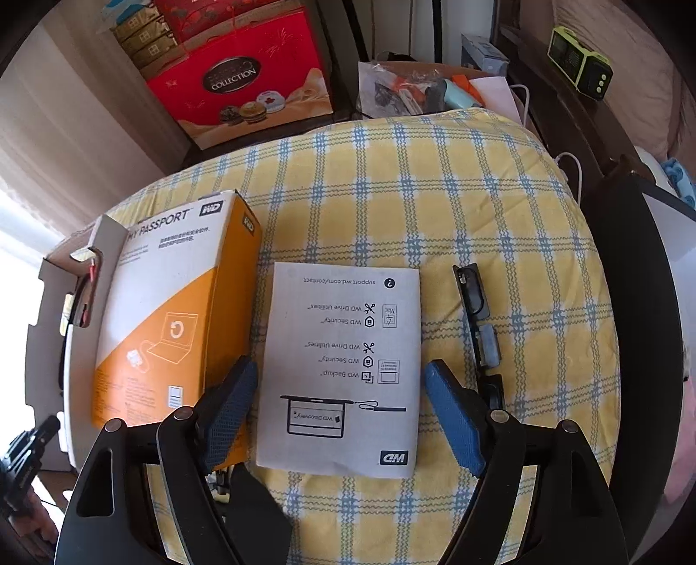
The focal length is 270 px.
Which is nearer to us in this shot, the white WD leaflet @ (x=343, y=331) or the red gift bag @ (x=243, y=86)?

Between the white WD leaflet @ (x=343, y=331) and the red gift bag @ (x=243, y=86), the one more in the foreground is the white WD leaflet.

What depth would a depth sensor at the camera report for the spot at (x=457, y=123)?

From where the picture was taken, the spot at (x=457, y=123) is about 7 inches away.

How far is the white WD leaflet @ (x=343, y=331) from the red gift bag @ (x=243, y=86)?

Measured in 3D, the distance from the white WD leaflet @ (x=343, y=331) to the red gift bag @ (x=243, y=86) is 20 inches.

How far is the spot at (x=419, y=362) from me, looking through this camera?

The camera is separated from the spot at (x=419, y=362) by 5 inches.

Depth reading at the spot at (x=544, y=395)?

Along the camera's viewing axis, the spot at (x=544, y=395) is 4 inches out.

